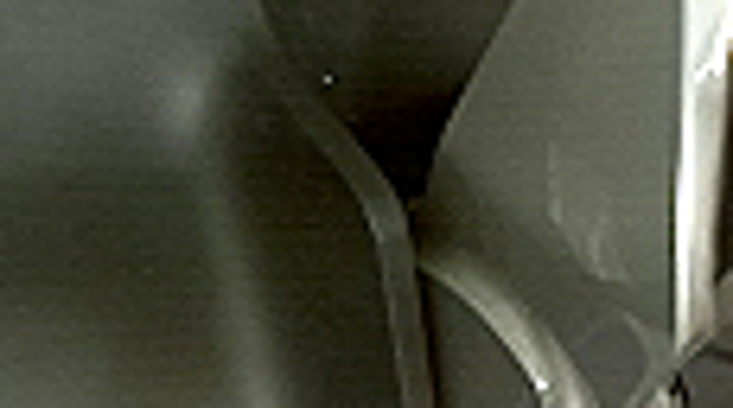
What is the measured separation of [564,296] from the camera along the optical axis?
0.419 ft

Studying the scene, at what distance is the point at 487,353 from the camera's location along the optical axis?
143 millimetres

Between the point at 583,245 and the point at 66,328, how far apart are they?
0.417ft

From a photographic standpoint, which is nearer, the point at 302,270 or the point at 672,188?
the point at 672,188

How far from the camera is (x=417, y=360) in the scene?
0.514ft

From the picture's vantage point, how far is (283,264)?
161 millimetres

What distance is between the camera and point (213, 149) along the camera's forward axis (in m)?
0.159

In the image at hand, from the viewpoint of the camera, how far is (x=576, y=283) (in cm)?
12.4

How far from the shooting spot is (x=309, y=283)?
0.524ft

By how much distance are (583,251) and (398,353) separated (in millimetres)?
58

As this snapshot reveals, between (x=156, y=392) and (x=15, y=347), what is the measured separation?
0.121 ft

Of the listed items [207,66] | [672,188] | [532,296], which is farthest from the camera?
[207,66]

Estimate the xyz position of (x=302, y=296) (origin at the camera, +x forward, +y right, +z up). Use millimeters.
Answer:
(162, -18, -26)

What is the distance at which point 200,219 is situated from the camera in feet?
0.527

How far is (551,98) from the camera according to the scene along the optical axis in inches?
4.79

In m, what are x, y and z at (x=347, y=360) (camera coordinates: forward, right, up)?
(0.162, -0.005, -0.045)

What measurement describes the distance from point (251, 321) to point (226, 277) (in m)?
0.015

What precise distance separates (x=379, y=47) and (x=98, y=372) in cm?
14.8

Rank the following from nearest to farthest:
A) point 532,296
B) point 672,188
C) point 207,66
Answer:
point 672,188 → point 532,296 → point 207,66

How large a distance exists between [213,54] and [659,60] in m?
0.112

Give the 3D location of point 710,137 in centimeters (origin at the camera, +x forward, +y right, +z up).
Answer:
(10.3, 6.4, 1.2)

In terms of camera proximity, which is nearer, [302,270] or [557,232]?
[557,232]

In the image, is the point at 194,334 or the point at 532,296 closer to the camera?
the point at 532,296
